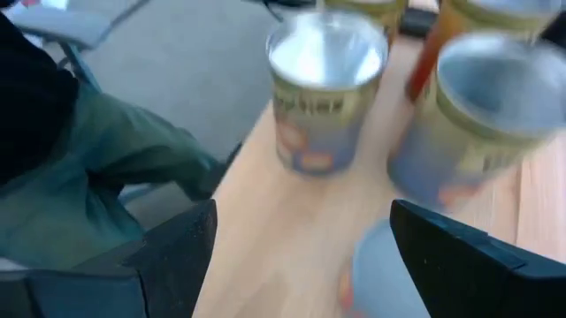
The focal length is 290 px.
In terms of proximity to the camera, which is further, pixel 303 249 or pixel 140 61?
pixel 140 61

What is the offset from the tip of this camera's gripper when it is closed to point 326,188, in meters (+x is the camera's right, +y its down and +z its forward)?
(0.024, 0.003, 0.109)

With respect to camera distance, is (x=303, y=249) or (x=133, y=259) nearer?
(x=133, y=259)

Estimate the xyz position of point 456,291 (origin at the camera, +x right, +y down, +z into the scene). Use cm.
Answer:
(4.7, 3.5, 7.5)

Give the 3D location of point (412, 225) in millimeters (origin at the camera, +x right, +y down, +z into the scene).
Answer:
(44, 22, 95)

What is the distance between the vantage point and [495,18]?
173mm

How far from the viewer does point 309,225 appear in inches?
8.00

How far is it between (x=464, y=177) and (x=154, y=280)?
0.166m

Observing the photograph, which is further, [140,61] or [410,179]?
[140,61]

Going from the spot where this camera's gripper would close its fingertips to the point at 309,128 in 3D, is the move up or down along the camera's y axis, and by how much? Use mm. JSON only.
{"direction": "up", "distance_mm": 38}

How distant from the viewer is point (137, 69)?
1709mm

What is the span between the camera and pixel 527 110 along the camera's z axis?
13.1 cm

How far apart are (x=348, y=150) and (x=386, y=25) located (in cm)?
9.5

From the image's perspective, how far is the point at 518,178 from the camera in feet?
0.730

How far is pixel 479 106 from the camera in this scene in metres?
0.138

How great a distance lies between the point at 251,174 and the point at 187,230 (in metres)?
0.147

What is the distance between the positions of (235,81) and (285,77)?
60.38 inches

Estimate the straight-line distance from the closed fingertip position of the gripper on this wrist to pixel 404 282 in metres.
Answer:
0.069

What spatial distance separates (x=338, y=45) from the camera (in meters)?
0.162

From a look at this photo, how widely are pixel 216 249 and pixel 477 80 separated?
18.4 centimetres

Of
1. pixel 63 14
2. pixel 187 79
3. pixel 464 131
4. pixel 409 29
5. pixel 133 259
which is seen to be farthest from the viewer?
pixel 187 79

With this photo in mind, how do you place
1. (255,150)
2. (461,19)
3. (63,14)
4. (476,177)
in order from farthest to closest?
(63,14), (255,150), (461,19), (476,177)

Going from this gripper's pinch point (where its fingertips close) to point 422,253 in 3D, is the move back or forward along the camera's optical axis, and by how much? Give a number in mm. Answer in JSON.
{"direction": "back", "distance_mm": 20}

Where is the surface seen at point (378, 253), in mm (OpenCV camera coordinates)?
(49, 48, 144)

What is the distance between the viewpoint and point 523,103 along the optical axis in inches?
5.25

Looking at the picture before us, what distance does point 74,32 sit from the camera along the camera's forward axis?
70.4 centimetres

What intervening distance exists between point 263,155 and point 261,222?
0.186ft
